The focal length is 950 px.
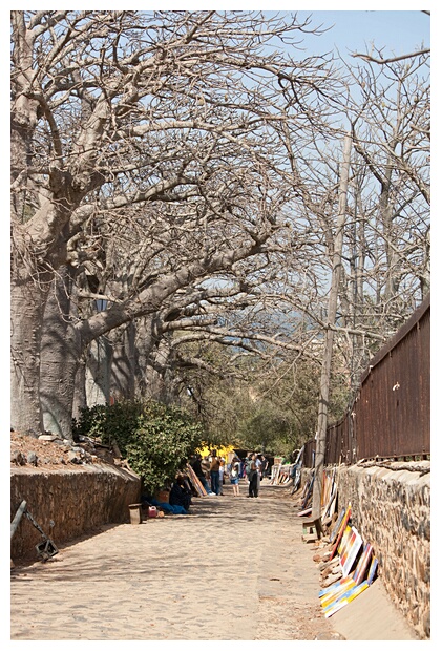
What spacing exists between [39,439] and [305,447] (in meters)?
23.0

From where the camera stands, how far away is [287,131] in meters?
17.3

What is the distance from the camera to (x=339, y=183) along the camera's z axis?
61.7 ft

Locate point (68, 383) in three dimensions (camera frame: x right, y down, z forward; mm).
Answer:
(-3196, 1228, 20062)

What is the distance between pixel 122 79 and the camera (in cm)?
1652

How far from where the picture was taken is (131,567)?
1255 centimetres

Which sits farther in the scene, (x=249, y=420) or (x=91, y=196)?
(x=249, y=420)

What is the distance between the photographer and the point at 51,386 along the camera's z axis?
19781 mm

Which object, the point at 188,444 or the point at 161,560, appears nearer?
the point at 161,560

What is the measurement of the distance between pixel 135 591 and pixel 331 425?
45.2ft

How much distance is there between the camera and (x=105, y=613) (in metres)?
8.86

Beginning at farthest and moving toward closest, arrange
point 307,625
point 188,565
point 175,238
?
point 175,238, point 188,565, point 307,625

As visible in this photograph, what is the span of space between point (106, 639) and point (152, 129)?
35.9 feet

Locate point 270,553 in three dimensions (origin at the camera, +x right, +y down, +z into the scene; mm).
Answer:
(787, 3605, 15031)

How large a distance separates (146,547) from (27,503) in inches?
107

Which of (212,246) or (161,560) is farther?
(212,246)

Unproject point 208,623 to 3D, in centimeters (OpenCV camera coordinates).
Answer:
(-11, 273, 872)

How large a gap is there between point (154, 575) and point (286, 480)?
158 feet

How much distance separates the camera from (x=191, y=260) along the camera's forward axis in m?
21.5

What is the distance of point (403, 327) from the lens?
8.49m

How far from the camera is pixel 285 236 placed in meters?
19.0

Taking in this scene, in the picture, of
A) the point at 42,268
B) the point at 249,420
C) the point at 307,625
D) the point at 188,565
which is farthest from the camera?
the point at 249,420

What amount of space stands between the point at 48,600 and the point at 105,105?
10145 mm
